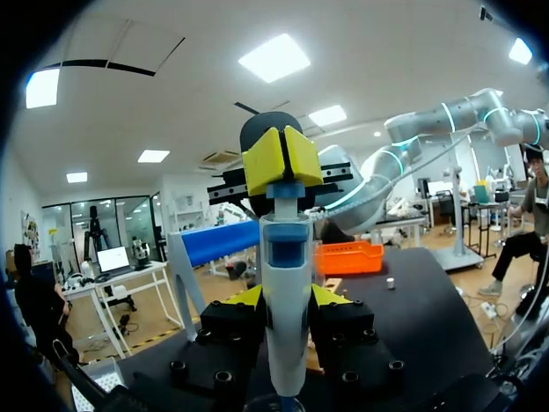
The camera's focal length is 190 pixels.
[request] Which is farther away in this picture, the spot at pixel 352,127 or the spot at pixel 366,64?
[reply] The spot at pixel 352,127.
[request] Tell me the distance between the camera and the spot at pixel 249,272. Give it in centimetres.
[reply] 310 centimetres.
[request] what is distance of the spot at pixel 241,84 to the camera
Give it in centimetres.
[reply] 196 centimetres.
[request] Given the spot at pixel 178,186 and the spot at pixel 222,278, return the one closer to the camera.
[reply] The spot at pixel 222,278.
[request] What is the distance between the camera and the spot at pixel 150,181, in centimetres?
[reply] 472 centimetres.
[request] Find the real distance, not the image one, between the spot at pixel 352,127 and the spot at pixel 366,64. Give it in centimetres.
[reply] 195 centimetres.
